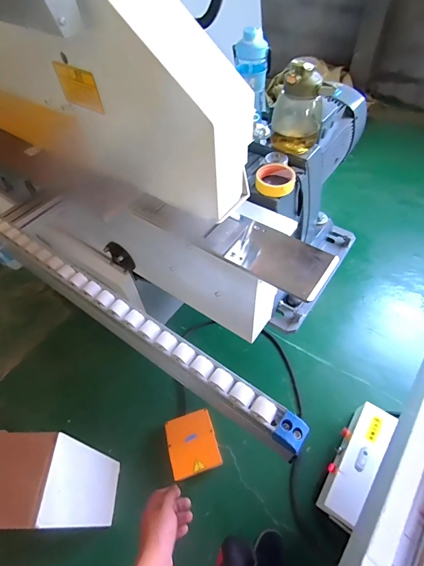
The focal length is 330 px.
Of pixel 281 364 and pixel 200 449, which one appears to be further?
pixel 281 364

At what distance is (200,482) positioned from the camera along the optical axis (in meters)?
1.259

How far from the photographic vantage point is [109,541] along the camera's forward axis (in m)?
1.242

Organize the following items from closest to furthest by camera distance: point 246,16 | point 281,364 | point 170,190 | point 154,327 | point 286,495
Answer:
point 154,327 < point 170,190 < point 246,16 < point 286,495 < point 281,364

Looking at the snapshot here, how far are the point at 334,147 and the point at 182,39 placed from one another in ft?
2.343

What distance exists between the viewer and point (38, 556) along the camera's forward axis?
3.898 ft

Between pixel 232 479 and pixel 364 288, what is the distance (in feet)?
3.744

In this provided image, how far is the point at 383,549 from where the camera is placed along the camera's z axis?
61.8 centimetres

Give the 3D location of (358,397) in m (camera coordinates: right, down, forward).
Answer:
(0.656, 0.513, 1.461)

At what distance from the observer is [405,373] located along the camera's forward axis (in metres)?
1.504

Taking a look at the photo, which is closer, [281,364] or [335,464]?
[335,464]

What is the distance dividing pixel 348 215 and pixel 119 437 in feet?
6.165

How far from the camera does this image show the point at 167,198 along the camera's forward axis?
0.695 metres

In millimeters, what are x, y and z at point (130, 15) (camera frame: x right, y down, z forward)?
(-115, -379, 463)

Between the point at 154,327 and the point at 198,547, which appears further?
the point at 198,547

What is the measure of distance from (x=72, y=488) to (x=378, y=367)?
134.2 centimetres

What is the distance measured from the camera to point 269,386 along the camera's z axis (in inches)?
57.42

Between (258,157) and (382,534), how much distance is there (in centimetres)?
88.2

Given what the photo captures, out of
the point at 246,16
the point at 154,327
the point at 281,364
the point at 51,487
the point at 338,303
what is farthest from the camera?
the point at 338,303

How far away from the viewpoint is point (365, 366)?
5.061 ft

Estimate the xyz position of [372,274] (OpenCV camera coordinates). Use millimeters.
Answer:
(882, -45, 1794)

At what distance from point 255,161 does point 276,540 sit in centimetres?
126.7

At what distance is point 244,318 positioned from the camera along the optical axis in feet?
2.698
